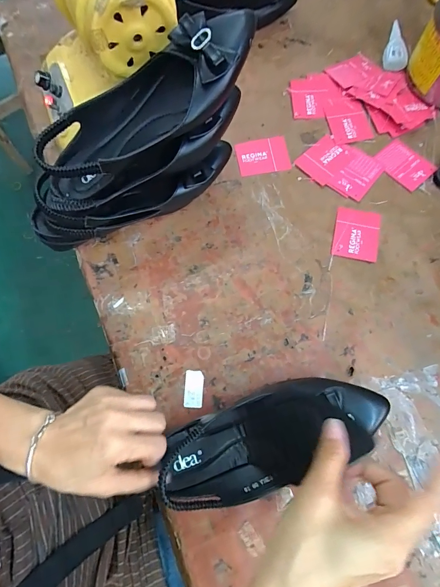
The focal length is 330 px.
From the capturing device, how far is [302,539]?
0.208 metres

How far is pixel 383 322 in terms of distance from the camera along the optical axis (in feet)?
1.310

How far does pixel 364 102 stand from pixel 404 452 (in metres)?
0.470

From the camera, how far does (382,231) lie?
1.427ft

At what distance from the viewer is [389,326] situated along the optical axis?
15.65 inches

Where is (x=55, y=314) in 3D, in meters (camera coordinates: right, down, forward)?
(-0.558, 0.070, 1.133)

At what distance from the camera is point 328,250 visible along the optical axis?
16.79 inches

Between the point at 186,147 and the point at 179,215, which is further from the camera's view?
the point at 179,215

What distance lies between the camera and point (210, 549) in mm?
331

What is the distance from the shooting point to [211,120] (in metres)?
0.337

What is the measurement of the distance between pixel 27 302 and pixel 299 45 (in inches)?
42.73

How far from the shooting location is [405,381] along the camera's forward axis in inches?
14.91

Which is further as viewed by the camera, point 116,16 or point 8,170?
point 8,170

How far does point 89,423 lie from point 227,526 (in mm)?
179

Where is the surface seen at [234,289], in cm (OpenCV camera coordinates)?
(1.9, -0.5, 41.8)

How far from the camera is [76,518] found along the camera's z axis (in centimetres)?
35.1

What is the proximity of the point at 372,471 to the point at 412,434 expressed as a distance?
14.7cm

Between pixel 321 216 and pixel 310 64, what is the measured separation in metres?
0.268

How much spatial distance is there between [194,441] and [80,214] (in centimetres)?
27.4

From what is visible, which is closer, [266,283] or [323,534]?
[323,534]

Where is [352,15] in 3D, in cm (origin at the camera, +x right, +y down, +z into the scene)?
(21.6, -45.3, 54.6)

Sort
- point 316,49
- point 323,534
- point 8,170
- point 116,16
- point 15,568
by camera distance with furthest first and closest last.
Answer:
1. point 8,170
2. point 316,49
3. point 116,16
4. point 15,568
5. point 323,534

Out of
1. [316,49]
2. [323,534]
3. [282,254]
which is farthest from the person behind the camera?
[316,49]
